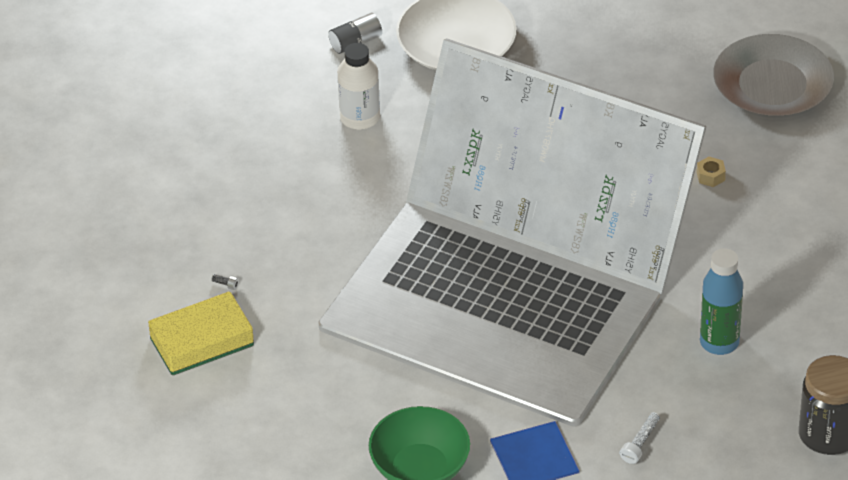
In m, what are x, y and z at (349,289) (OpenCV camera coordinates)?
(-0.087, 0.058, 3.723)

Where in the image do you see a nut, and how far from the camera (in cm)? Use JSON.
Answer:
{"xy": [711, 166], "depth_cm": 385.8}

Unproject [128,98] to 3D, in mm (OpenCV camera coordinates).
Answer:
(-370, -177, 3978)

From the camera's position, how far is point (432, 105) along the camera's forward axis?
3.782 metres

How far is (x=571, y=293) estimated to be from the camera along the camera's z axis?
12.172 feet

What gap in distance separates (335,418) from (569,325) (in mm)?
297

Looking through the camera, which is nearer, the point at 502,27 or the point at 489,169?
the point at 489,169

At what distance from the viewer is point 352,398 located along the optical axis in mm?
3620

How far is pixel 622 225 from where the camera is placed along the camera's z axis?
3710 mm

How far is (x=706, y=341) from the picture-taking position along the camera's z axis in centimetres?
364.8

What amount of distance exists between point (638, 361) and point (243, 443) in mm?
464

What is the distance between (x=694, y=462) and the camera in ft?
11.621

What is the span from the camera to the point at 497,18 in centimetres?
403.8

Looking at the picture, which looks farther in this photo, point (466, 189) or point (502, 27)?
point (502, 27)

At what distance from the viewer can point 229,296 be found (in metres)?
3.693

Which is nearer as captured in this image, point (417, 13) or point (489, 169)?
point (489, 169)

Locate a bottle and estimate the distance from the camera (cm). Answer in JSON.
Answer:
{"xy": [358, 88], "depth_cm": 387.9}

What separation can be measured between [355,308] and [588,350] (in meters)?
0.278

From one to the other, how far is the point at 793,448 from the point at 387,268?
533 mm
